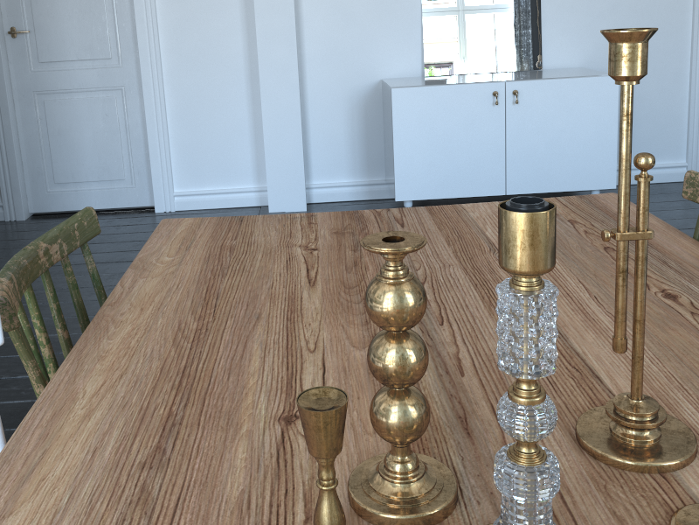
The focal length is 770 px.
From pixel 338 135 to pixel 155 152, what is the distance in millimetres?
1110

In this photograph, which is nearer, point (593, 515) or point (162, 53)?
point (593, 515)

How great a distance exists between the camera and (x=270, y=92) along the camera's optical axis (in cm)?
430

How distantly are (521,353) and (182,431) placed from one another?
1.48ft

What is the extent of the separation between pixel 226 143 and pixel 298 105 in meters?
0.54

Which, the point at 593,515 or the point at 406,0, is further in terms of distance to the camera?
the point at 406,0

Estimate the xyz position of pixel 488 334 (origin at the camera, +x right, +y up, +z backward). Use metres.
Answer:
(0.19, -0.10, -1.07)

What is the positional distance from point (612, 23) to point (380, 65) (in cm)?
139

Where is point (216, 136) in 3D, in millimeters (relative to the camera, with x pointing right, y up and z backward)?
(-803, 753, -4560)

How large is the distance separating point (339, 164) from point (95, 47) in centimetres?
161

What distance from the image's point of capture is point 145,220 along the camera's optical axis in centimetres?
451

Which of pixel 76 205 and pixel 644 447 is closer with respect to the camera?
pixel 644 447

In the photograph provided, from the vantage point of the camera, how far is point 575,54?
4.52 m

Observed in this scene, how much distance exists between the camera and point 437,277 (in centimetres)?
128

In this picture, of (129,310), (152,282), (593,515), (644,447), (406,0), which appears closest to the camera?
(593,515)

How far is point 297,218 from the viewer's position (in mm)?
1674

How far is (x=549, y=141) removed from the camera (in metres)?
4.11

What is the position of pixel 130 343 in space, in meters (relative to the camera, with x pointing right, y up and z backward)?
(-0.30, -0.11, -1.07)

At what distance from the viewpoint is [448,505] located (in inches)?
27.8

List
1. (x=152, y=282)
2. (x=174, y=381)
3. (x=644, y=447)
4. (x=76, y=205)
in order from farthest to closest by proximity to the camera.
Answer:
(x=76, y=205)
(x=152, y=282)
(x=174, y=381)
(x=644, y=447)

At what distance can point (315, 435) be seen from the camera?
0.62 meters

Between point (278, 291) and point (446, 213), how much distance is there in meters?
0.55

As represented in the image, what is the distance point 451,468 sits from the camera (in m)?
0.78
